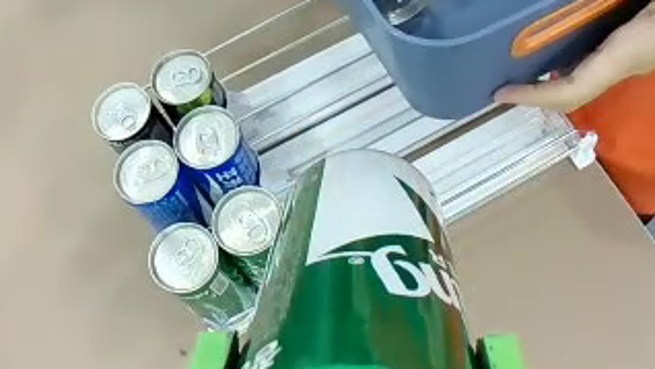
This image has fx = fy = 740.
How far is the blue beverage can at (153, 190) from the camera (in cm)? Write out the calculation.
Real size ≈ 4.7 cm
Opposite edges: (133, 204), (185, 171)
Size in pixels = sqrt((185 - 133)^2 + (204 - 171)^2) = 62 px
Depth = focal length * real size / size in pixels = 740 * 4.7 / 62 = 56.1 cm
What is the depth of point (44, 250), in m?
0.684
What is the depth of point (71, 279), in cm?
66.9
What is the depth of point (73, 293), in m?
0.664
